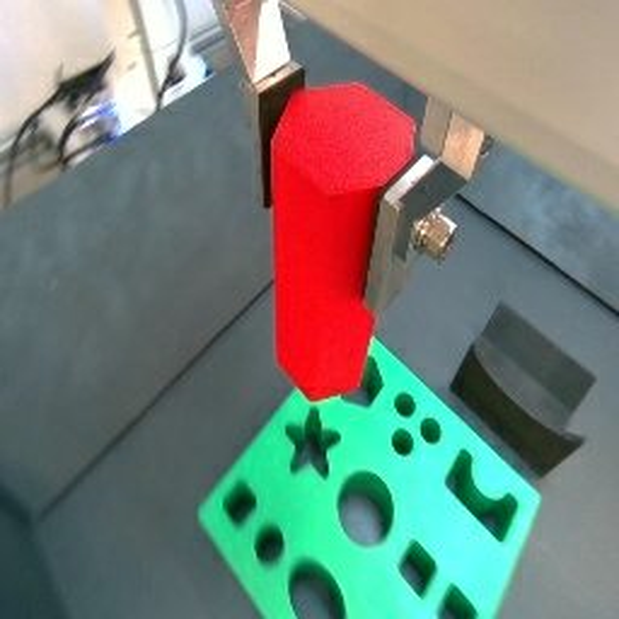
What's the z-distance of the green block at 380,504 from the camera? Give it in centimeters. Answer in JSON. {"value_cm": 38.3}
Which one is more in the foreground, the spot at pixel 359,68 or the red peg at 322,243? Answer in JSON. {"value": "red peg at 322,243"}
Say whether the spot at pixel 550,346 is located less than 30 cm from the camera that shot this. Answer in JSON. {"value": false}
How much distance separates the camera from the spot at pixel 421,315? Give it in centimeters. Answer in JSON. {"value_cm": 50.8}
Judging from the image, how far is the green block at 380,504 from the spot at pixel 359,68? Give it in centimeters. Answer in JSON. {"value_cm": 50.8}
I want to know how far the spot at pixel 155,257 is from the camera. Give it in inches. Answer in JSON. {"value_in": 17.1}
